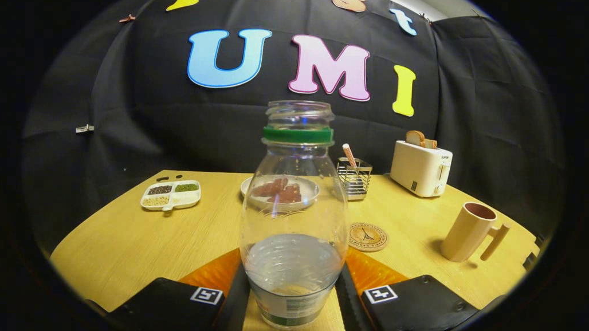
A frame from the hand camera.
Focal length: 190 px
Query: Please tell me the depth of the toaster located at (420, 168) as seen from the camera. I need it in centimeters.
Result: 47.4 centimetres.
Query: What distance is there between the toaster located at (420, 168) and the surface at (431, 165) (centimeters)?
Result: 3.8 centimetres.
Query: i need the depth for the divided snack dish located at (171, 195)
I need it in centimeters.
Result: 34.8 centimetres.
Query: please estimate depth for the bottle located at (294, 225)
I need it in centimeters.
Result: 8.2 centimetres.
Query: Estimate the true distance between the divided snack dish located at (171, 195) and the surface at (437, 181). I need it in centimeters.
Result: 70.8 centimetres.
Query: Determine whether the coaster located at (368, 236) or the surface at (437, 181) is closer to the camera.
Result: The coaster located at (368, 236).
Query: From this vantage point, how far off is the surface at (431, 165) (centimeters)?
Result: 44.0 centimetres.
Query: Measured from the camera, is the surface at (279, 296) farther than the surface at (432, 228)?
Result: No.
